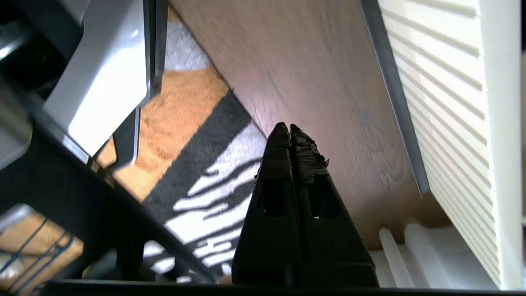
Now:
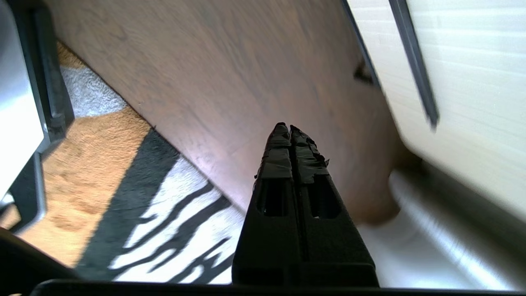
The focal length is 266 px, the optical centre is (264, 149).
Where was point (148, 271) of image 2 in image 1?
[203, 218]
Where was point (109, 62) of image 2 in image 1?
[201, 18]
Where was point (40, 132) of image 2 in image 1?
[145, 89]
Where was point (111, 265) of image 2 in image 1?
[173, 206]
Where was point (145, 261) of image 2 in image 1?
[202, 209]
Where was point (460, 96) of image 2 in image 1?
out of view
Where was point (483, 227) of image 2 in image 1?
out of view
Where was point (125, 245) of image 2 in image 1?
[188, 192]
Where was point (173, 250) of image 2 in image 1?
[227, 205]
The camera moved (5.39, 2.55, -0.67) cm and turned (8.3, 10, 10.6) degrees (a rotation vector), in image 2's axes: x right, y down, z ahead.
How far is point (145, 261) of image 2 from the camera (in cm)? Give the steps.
In image 1: (202, 209)
Lens distortion: small
With the camera's turn undone = (202, 209) rotated by (-8.3, -10, -10.6) degrees = (164, 272)
Shift in x = 164 − 145 = 19 px
Pixels from centre = 164 − 264 = -100 px
Depth = (focal length × move right − pixels from centre × move ahead) / shift = (266 × 5.39 − (-100) × (-0.67)) / 19 = (1433.74 − 67) / 19 = 1366.74 / 19 = 71.9 cm
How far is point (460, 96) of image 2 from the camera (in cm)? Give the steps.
In image 1: out of view, so can't triangulate
Depth ≈ 32.2 cm
